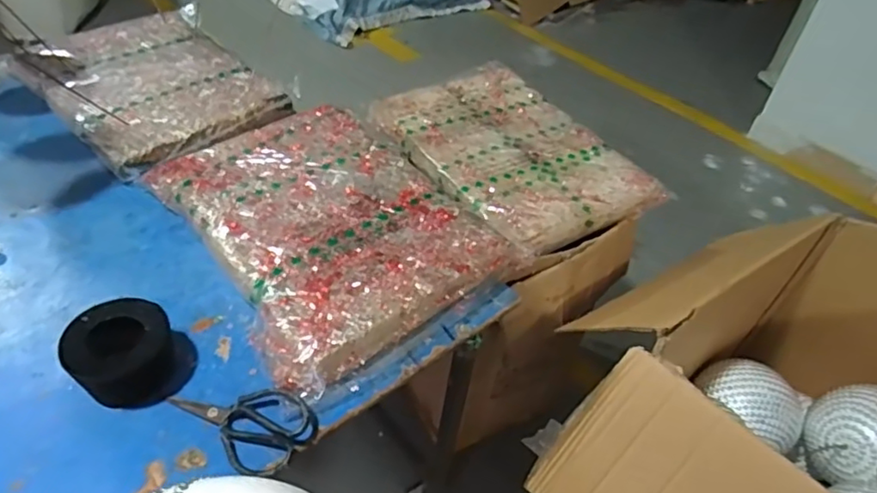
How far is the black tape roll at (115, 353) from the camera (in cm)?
70.9
